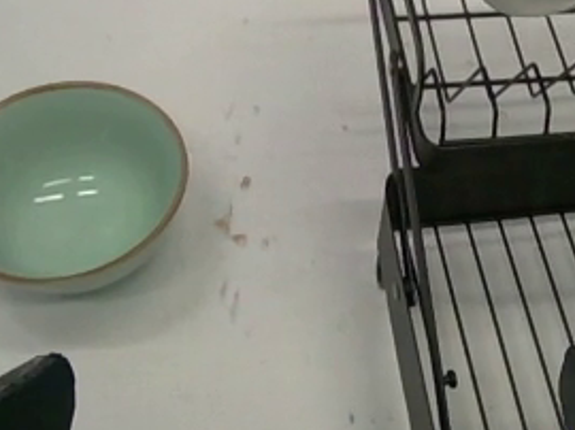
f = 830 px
Q: So how far away from us is the spot at pixel (175, 375) in this picture in inches?
A: 16.5 inches
Q: How far is the spot at pixel (478, 386) from me, looking through this camera in inches?
A: 15.7 inches
Q: For this image, determine the depth of the spot at pixel (495, 371). Use inches.
A: 16.1 inches
